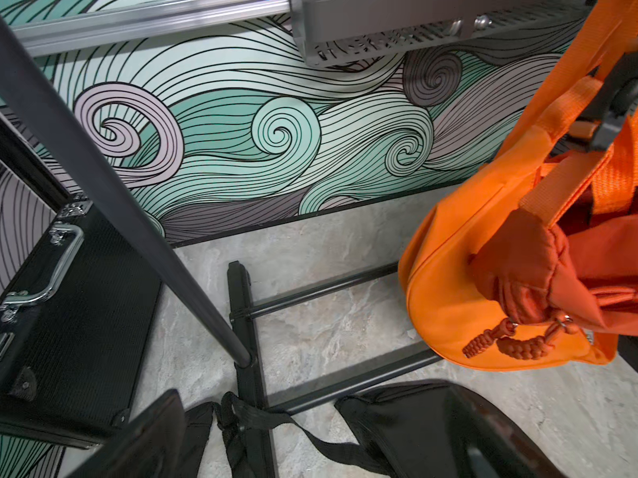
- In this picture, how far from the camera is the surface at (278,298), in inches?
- 20.3 inches
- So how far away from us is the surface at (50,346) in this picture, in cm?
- 28.6 centimeters
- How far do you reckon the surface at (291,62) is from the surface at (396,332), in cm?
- 46.8 centimeters
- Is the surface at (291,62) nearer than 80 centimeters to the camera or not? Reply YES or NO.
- YES
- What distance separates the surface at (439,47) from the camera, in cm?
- 49.9 centimeters
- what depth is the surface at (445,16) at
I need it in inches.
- 12.6 inches
